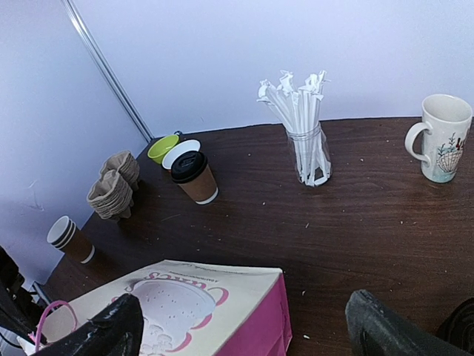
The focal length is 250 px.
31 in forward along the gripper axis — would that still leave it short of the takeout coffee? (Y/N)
N.
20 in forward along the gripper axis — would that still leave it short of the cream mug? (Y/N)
N.
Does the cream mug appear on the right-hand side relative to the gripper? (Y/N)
Y.
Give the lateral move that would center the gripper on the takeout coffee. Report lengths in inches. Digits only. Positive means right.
-3.7
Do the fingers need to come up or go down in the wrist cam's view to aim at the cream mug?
up
